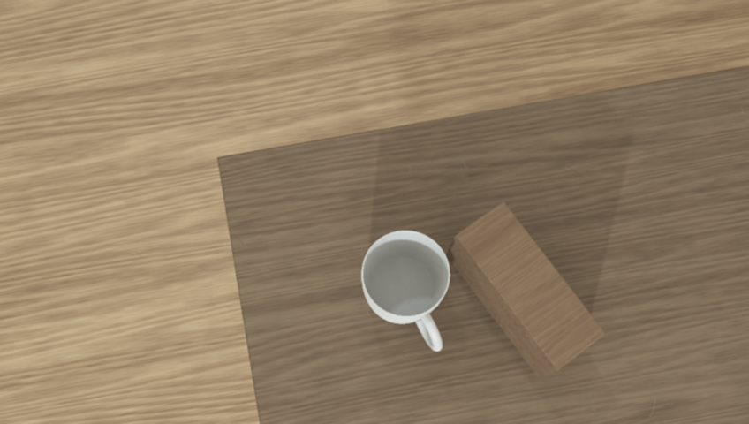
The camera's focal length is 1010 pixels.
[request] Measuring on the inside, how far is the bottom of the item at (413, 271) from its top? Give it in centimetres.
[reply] 9cm
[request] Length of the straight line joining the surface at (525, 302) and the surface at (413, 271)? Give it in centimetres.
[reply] 15cm
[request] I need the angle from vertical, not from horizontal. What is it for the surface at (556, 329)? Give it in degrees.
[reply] 90°
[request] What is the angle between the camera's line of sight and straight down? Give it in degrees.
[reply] 14°
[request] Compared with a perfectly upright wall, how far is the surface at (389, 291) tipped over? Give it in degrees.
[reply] 90°
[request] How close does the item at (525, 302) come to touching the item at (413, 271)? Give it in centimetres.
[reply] 2cm
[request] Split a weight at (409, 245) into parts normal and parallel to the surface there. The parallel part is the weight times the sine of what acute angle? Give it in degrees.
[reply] 86°
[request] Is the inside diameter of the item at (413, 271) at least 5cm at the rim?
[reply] Yes
